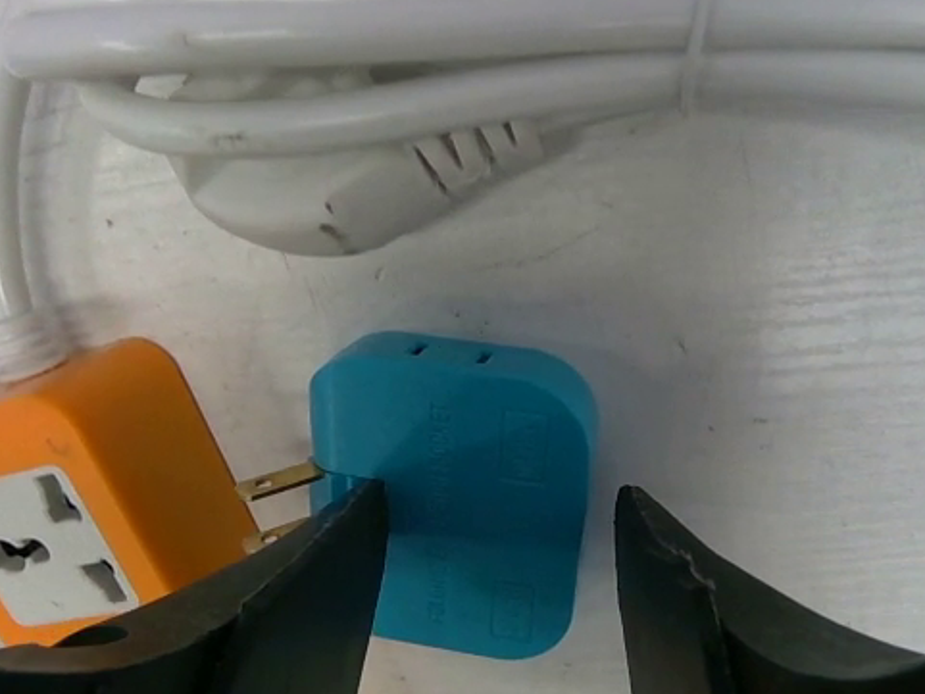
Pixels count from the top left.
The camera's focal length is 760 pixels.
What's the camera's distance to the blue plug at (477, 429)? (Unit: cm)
13.8 centimeters.

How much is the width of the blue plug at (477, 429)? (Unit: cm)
5.2 centimeters.

